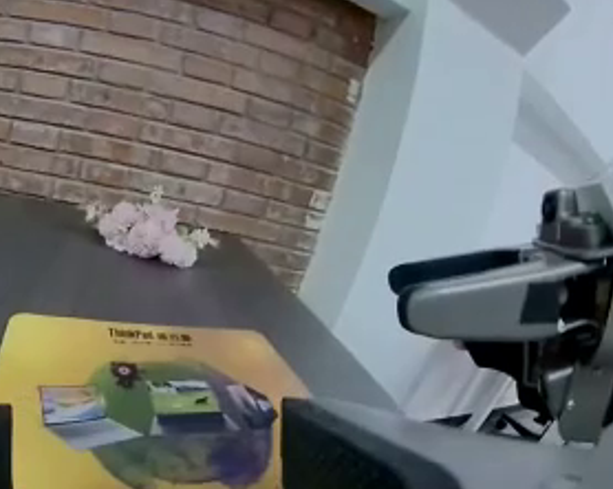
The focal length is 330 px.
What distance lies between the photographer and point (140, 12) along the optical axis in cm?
58.9

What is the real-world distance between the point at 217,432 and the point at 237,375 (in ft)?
0.27

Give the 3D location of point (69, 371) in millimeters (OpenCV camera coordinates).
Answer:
(-178, 106, 206)

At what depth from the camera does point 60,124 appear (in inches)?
22.38

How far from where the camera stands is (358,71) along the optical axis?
2.957 feet

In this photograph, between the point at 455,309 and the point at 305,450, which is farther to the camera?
the point at 455,309

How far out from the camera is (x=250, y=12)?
71.6 centimetres

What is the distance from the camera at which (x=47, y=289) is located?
0.29 meters

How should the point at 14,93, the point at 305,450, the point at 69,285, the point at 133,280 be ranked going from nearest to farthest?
the point at 305,450 → the point at 69,285 → the point at 133,280 → the point at 14,93

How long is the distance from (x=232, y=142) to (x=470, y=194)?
648 millimetres

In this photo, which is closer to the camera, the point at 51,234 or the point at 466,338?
the point at 466,338

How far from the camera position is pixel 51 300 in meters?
0.28

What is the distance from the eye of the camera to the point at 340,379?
14.96 inches

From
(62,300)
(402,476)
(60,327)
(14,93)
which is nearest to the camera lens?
(402,476)

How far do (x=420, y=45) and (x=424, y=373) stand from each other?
0.93 m

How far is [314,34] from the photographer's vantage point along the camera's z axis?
0.81 m

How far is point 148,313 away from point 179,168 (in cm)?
49.1

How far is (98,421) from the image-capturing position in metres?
0.18

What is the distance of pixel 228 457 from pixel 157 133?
2.272 ft

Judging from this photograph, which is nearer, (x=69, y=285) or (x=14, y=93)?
(x=69, y=285)

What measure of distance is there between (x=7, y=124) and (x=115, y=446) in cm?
74.0

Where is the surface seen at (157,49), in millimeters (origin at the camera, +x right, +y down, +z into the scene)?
(-299, -450, 635)

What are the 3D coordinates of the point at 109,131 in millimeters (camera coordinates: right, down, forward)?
(-421, -266, 630)
